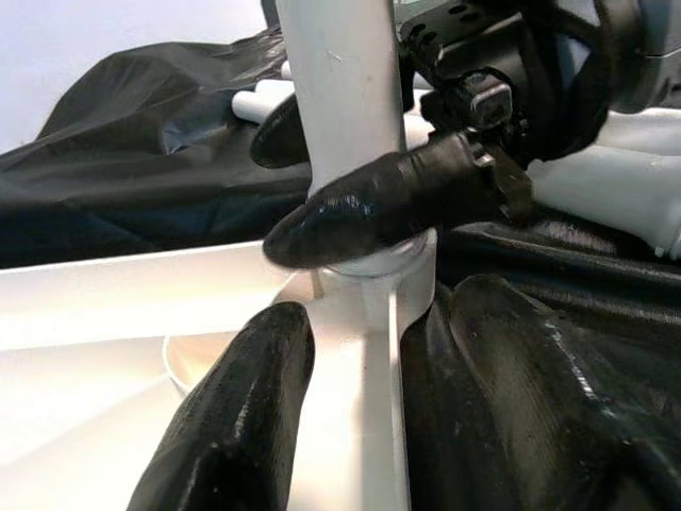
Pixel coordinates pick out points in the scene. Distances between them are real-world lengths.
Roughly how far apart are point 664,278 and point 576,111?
0.324ft

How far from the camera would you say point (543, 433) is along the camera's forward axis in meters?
0.065

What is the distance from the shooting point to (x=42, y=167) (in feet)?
1.075

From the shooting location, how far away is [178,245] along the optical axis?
256 millimetres

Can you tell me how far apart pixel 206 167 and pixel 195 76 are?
17.3cm

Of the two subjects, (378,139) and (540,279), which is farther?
(540,279)

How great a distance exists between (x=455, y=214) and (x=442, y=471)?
8.5cm

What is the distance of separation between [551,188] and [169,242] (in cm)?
21.8

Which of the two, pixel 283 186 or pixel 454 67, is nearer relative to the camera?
pixel 454 67

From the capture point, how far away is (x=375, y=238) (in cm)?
13.5

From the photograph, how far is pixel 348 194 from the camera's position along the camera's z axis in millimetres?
133

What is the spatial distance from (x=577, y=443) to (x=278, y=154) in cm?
17.8

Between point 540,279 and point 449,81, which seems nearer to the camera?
point 449,81

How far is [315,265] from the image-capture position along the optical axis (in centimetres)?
14.7

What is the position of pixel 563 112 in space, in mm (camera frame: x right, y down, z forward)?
(71, -47, 143)

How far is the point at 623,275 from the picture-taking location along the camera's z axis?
0.639 ft

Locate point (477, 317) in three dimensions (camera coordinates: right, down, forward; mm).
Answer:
(27, 13, 91)

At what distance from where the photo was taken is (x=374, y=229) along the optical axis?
0.437ft

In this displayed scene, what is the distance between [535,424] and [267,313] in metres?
0.053

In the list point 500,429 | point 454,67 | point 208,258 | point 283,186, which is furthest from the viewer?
point 283,186

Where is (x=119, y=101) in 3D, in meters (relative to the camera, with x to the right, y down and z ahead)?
(-0.232, -0.155, 0.431)

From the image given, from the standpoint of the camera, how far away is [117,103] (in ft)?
1.406

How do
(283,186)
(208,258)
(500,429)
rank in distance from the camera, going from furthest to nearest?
(283,186)
(208,258)
(500,429)
